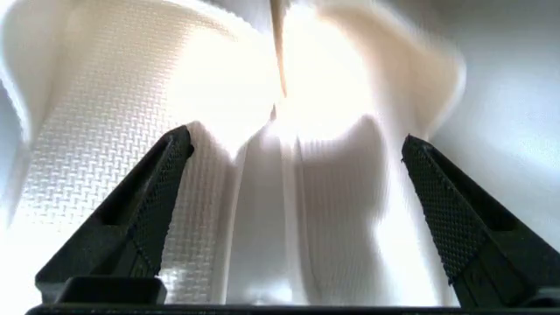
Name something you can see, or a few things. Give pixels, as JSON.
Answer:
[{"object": "white slippers", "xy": [289, 79]}]

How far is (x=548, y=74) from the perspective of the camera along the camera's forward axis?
27.5 cm
